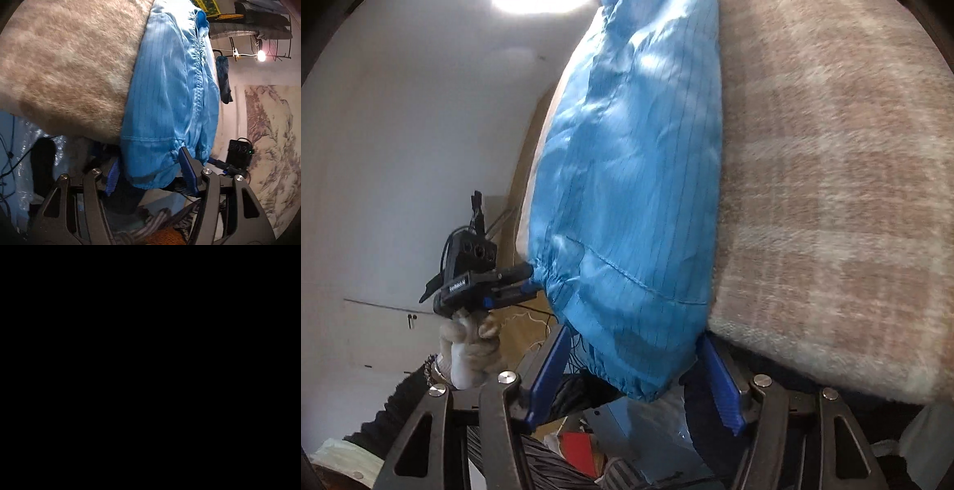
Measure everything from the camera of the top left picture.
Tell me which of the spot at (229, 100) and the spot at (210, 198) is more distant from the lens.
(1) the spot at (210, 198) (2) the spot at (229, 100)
2
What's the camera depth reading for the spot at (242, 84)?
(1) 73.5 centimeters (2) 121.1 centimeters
2
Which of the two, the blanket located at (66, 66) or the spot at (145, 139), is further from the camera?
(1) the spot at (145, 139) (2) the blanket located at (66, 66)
1
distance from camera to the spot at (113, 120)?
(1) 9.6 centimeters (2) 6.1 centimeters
1
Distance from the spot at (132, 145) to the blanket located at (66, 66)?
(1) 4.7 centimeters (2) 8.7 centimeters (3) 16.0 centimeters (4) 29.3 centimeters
2
